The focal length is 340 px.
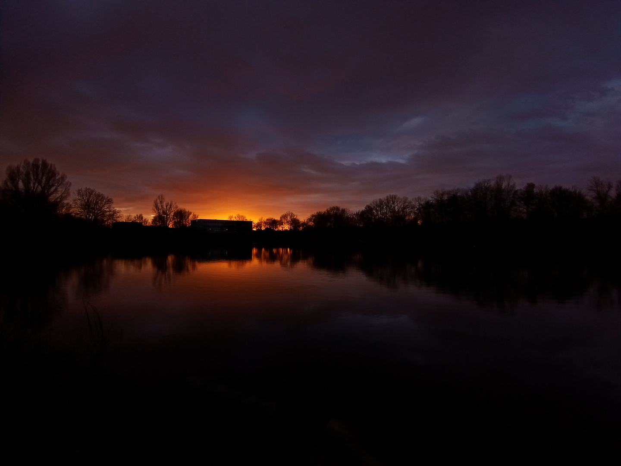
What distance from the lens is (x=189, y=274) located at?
25.8m

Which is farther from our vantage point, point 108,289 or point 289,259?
point 289,259

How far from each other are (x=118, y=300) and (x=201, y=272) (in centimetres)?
1190

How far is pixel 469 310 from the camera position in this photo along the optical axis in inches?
549

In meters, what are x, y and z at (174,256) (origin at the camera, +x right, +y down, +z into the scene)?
(-19.17, 3.26, 47.72)

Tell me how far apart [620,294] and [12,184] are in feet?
217

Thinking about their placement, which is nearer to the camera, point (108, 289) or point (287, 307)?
point (287, 307)

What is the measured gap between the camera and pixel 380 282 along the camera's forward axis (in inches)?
851

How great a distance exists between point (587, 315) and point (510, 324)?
4.02 metres

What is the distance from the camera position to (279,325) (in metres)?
11.7

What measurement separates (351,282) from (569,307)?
11.0 m

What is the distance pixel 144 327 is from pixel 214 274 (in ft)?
48.3

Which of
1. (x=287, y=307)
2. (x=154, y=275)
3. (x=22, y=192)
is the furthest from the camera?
(x=22, y=192)

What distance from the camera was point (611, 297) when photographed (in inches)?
659

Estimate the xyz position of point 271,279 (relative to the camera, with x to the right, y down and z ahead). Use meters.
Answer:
(-2.73, 3.20, 23.33)

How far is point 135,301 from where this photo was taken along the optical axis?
1553 cm

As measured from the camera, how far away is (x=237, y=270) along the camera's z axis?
95.0 feet

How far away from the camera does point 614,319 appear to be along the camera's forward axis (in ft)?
41.9

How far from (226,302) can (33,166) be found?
178 ft

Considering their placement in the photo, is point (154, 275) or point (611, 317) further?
point (154, 275)

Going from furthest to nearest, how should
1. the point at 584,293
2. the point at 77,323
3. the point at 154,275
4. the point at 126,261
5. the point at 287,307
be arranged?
the point at 126,261 > the point at 154,275 > the point at 584,293 > the point at 287,307 > the point at 77,323

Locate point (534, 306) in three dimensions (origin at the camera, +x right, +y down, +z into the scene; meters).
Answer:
(9.77, 3.23, 14.74)

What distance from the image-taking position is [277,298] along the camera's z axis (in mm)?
16438
